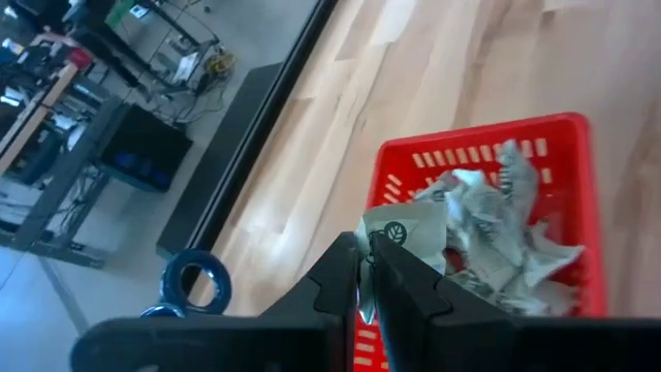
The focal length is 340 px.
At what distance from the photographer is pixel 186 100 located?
9.851 feet

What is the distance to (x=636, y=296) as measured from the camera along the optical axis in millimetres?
160

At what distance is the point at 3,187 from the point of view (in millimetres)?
2304

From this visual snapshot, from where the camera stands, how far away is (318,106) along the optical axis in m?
0.38

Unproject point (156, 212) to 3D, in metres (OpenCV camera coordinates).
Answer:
(-1.274, 0.166, 2.396)

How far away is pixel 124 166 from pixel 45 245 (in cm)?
88.0

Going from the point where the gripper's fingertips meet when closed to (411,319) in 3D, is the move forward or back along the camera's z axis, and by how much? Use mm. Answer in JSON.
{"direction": "back", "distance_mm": 45}

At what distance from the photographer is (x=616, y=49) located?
219 millimetres

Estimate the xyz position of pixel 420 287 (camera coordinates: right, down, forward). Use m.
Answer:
(0.018, 0.020, 0.069)

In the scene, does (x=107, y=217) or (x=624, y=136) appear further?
(x=107, y=217)

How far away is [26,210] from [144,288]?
1166mm

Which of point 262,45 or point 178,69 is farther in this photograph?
point 178,69

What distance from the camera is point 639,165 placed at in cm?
18.3

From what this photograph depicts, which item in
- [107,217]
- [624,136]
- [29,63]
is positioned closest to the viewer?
[624,136]

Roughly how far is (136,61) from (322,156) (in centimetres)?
338.2

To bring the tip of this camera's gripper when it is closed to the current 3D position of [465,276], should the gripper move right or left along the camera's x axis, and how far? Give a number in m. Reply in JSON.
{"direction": "right", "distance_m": 0.058}

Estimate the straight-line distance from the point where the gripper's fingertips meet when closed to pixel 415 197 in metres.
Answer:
0.10

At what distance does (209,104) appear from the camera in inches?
107.41

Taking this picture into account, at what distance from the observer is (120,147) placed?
7.368 ft

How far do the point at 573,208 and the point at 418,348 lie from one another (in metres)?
0.17

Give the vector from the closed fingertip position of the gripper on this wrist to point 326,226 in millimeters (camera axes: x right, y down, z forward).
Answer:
(-16, 14, 184)

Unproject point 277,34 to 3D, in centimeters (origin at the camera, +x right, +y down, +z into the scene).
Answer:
(-43.2, -119.0, 256.5)

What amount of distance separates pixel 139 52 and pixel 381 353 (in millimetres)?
3958

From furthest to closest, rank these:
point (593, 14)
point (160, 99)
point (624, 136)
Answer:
1. point (160, 99)
2. point (593, 14)
3. point (624, 136)

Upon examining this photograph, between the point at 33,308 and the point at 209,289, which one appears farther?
the point at 33,308

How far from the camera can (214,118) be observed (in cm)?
255.7

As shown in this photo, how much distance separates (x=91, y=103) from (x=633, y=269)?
3180mm
